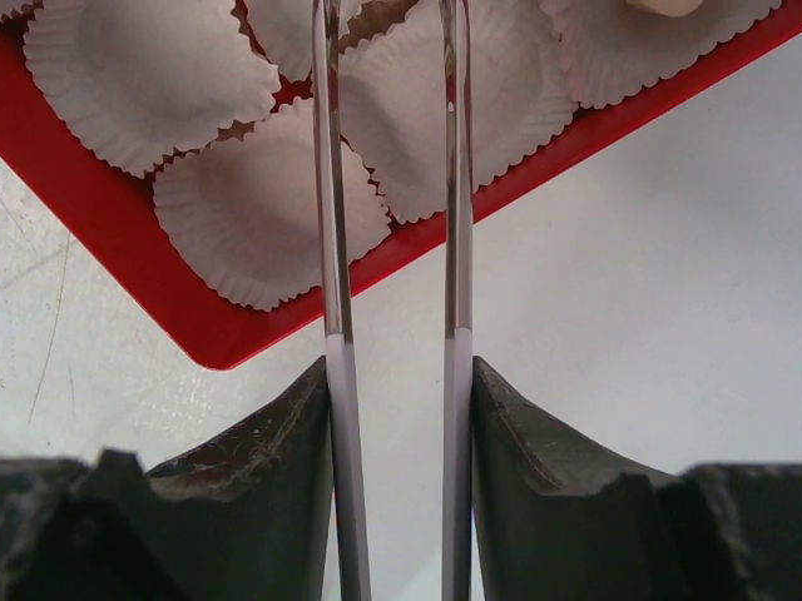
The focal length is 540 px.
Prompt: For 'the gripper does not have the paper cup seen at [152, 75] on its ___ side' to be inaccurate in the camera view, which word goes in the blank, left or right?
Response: left

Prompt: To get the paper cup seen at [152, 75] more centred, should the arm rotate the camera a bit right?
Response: no

